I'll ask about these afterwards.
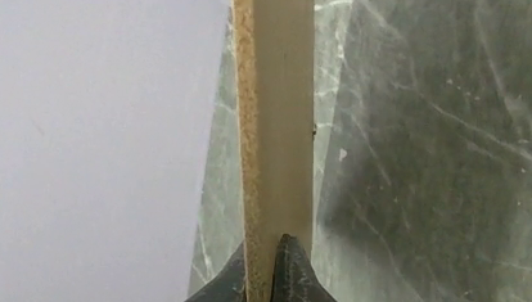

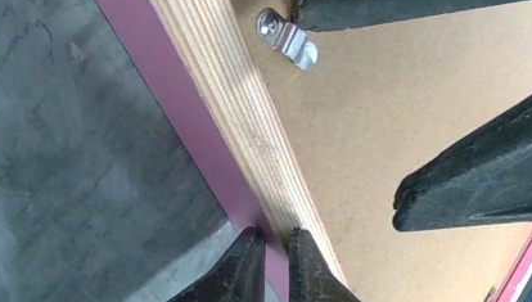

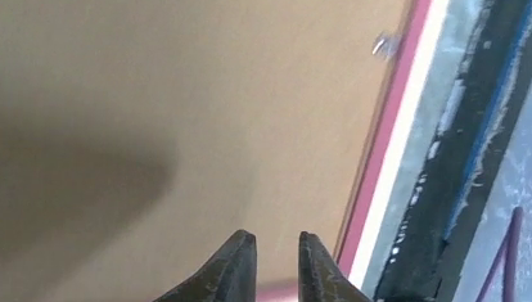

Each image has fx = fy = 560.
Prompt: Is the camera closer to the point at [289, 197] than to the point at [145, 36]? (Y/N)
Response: N

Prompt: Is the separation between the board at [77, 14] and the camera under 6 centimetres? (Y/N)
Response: N

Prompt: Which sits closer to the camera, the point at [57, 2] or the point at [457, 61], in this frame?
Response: the point at [57, 2]

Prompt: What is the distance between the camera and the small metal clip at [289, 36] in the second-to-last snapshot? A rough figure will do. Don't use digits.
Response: fourteen centimetres

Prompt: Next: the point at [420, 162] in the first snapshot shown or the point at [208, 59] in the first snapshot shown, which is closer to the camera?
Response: the point at [420, 162] in the first snapshot shown

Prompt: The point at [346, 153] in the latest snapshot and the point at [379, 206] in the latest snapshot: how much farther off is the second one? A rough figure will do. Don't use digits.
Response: four centimetres

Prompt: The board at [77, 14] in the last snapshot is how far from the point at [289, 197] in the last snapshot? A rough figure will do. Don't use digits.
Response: twelve centimetres

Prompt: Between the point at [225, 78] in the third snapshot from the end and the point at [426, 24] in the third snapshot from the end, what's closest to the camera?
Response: the point at [426, 24] in the third snapshot from the end

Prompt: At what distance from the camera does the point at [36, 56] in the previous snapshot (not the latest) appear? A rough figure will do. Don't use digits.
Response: ten centimetres

